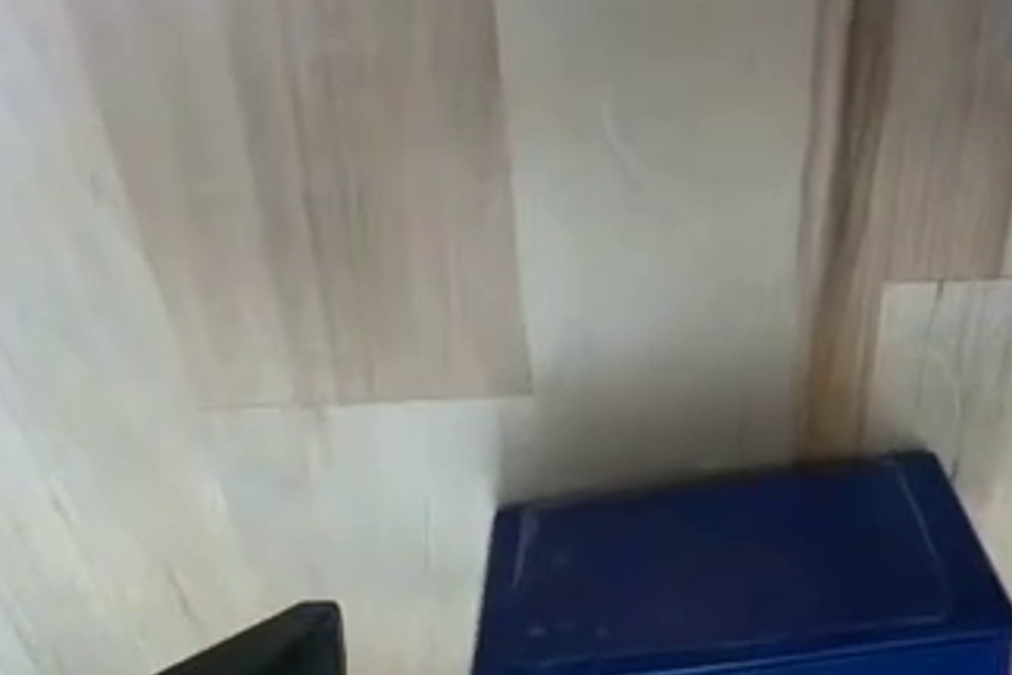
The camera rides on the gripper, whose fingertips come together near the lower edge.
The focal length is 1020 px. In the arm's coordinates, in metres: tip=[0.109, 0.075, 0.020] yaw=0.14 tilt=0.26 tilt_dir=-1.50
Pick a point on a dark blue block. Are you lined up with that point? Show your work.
Dark blue block: pixel (741, 604)
Spot straight below the gripper: (730, 549)
Offset right in the image ≈ 0.001 m
Offset up in the image ≈ -0.004 m
Image right, in the arm's axes = (cos(yaw), sin(yaw)) = (cos(0.14), sin(0.14)) = (0.990, 0.140)
Image up, in the arm's axes = (-sin(yaw), cos(yaw)) = (-0.140, 0.990)
Move = offset right · image right + offset up · image up = 0.001 · (0.990, 0.140) + (-0.004) · (-0.140, 0.990) = (0.002, -0.004) m
Target = tip + move = (0.109, 0.075) + (0.002, -0.004) = (0.111, 0.071) m
Length of the move = √(0.002² + (-0.004)²) = 0.004 m
Lined up (within 0.02 m)? 0.004 < 0.02, so yes
